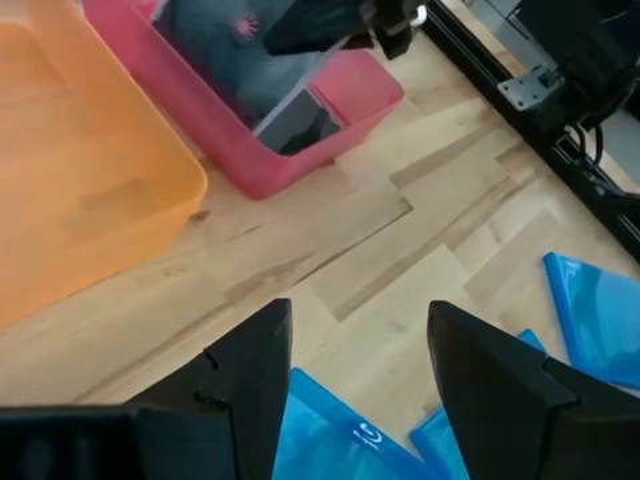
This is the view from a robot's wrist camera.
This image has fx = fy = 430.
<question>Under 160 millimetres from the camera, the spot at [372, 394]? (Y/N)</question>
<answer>N</answer>
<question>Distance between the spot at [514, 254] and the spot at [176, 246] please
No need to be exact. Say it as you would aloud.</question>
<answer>four hundred twenty-seven millimetres</answer>
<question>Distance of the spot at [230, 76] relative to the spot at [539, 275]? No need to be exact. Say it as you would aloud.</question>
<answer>four hundred fifty-seven millimetres</answer>
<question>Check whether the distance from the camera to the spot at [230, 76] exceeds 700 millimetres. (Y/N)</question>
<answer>N</answer>
